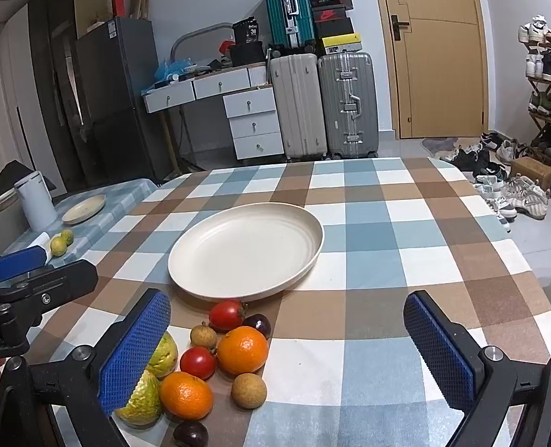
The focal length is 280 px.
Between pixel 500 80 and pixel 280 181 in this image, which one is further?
pixel 500 80

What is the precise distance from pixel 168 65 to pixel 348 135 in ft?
5.367

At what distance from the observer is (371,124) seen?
1704 millimetres

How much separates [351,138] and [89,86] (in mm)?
2153

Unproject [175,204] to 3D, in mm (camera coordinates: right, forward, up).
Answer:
(-206, 558, 38)

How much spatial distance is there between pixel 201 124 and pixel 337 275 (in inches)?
90.35

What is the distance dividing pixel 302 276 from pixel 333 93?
164.1 cm

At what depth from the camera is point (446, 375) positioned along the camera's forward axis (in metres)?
0.067

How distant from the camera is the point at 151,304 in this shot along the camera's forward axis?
0.097 m

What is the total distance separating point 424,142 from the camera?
206.0 centimetres

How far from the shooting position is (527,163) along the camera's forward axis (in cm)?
105.1

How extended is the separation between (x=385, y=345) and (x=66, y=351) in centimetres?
35.2

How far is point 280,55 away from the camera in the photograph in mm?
1615

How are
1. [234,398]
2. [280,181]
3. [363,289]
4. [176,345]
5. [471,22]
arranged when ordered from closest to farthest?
[234,398]
[176,345]
[363,289]
[280,181]
[471,22]

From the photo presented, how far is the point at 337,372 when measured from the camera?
0.661 feet

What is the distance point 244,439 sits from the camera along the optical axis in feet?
0.530

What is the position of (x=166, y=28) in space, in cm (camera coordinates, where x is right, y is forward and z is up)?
(-98.1, 190.3, 169.1)

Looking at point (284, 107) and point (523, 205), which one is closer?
point (523, 205)

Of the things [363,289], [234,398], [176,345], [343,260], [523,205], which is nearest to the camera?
[234,398]

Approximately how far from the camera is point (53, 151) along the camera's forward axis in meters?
2.227

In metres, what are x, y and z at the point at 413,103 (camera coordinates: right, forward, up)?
(1.157, 2.024, 1.007)

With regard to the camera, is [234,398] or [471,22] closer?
[234,398]

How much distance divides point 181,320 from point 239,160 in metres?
1.983
